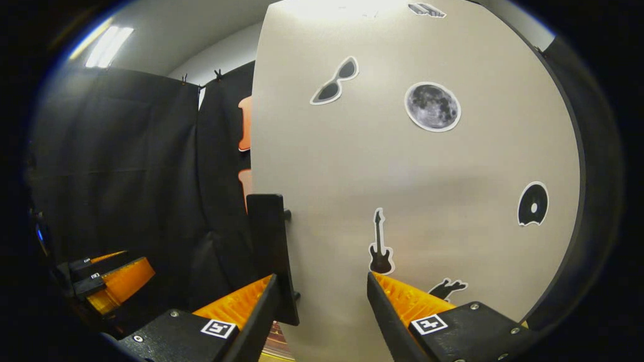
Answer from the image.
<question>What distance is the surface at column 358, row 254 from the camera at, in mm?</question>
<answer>roughly 148 millimeters</answer>
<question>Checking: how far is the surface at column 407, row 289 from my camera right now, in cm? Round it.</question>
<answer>roughly 10 centimeters</answer>
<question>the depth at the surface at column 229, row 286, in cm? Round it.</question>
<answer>roughly 65 centimeters</answer>
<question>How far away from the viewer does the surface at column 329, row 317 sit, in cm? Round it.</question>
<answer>roughly 16 centimeters</answer>
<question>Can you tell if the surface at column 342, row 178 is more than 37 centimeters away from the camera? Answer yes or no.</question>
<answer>no</answer>
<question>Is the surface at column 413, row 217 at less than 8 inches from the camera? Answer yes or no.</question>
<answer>yes</answer>
